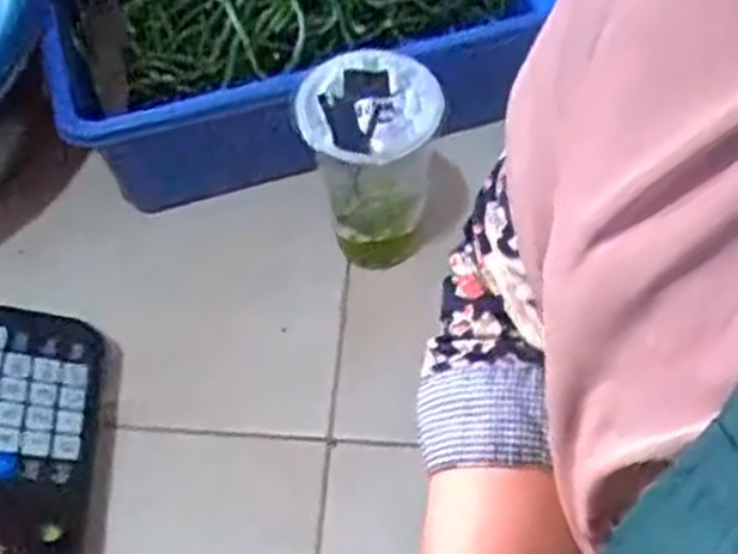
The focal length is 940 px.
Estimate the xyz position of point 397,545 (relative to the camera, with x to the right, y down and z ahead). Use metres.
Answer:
(0.019, 0.182, 0.637)

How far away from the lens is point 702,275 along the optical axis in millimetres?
245

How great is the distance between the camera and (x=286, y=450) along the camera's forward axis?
2.073 feet

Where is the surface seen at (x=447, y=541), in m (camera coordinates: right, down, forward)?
(0.033, 0.111, 0.396)

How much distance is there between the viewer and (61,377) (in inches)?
23.72

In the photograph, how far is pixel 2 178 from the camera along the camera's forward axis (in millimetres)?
689

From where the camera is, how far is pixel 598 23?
269 mm

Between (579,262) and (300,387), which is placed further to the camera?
(300,387)

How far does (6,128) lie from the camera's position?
0.652 meters

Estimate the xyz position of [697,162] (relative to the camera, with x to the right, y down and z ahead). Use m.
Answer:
(0.082, -0.029, 0.235)

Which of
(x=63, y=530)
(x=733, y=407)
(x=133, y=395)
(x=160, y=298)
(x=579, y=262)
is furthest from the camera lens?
(x=160, y=298)

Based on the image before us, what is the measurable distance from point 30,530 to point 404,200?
0.311 m

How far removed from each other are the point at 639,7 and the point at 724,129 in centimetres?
4.4

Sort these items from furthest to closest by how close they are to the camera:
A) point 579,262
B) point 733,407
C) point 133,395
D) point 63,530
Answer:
point 133,395, point 63,530, point 579,262, point 733,407

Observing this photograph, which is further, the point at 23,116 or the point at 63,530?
the point at 23,116

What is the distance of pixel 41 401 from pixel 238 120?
228 millimetres

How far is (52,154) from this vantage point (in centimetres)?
70.4

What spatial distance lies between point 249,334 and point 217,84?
182 millimetres

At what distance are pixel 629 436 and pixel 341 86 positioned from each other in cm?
36.1

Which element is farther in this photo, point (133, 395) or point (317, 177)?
point (317, 177)

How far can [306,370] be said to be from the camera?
25.84 inches

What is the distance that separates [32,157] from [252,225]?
0.169 meters

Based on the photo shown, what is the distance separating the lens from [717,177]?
0.764 feet
